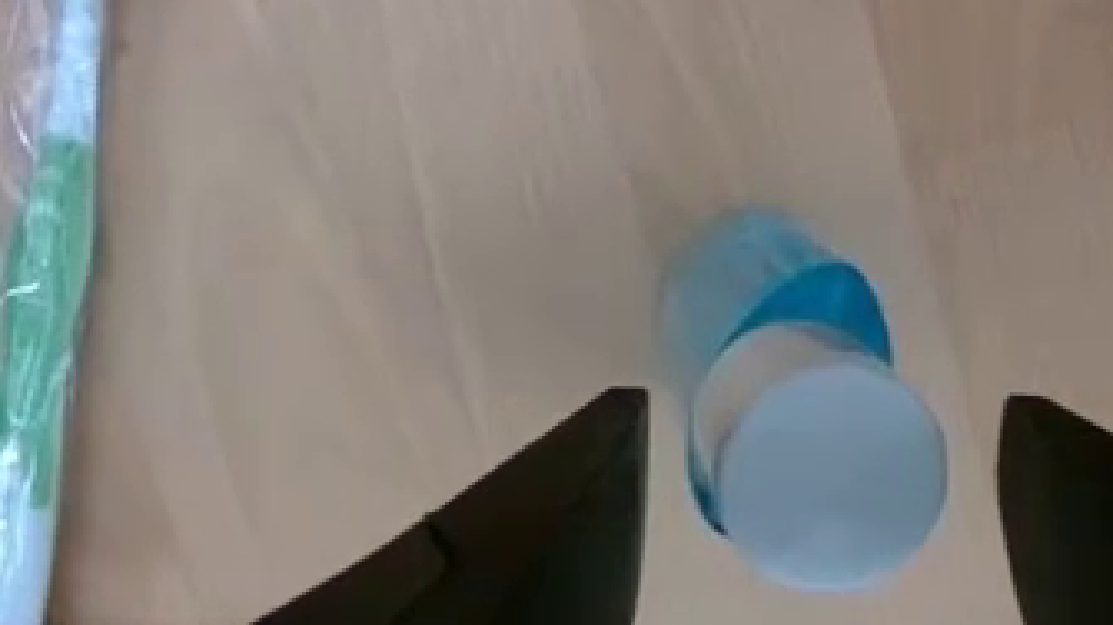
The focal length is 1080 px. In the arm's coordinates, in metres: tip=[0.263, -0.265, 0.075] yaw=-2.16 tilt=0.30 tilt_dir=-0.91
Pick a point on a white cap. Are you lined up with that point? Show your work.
White cap: pixel (795, 433)
Spot straight below the gripper: (820, 437)
Gap right in the image ~ -0.004 m
Gap up in the image ~ 0.003 m
Image right, in the arm's axes = (cos(yaw), sin(yaw)) = (cos(-2.16), sin(-2.16)) = (-0.556, -0.831)
Image up, in the arm's axes = (-sin(yaw), cos(yaw)) = (0.831, -0.556)
Move = gap right * image right + gap up * image up = -0.004 * (-0.556, -0.831) + 0.003 * (0.831, -0.556) = (0.005, 0.002) m
Goal = tip + move = (0.263, -0.265) + (0.005, 0.002) = (0.268, -0.263) m
Length of the move = sqrt(0.005**2 + 0.002**2) = 0.005 m
Lined up (within 0.02 m)? 0.005 < 0.02, so yes
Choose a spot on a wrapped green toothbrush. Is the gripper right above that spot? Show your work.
Wrapped green toothbrush: pixel (41, 191)
Spot straight below the gripper: (820, 437)
Gap right in the image ~ -0.114 m
Gap up in the image ~ 0.025 m
Image right, in the arm's axes = (cos(yaw), sin(yaw)) = (cos(-2.16), sin(-2.16)) = (-0.556, -0.831)
Image up, in the arm's axes = (-sin(yaw), cos(yaw)) = (0.831, -0.556)
Move = gap right * image right + gap up * image up = -0.114 * (-0.556, -0.831) + 0.025 * (0.831, -0.556) = (0.084, 0.081) m
Goal = tip + move = (0.263, -0.265) + (0.084, 0.081) = (0.347, -0.184) m
Length of the move = sqrt(0.084**2 + 0.081**2) = 0.117 m
Lined up (within 0.02 m)? 0.117 >= 0.02, so no
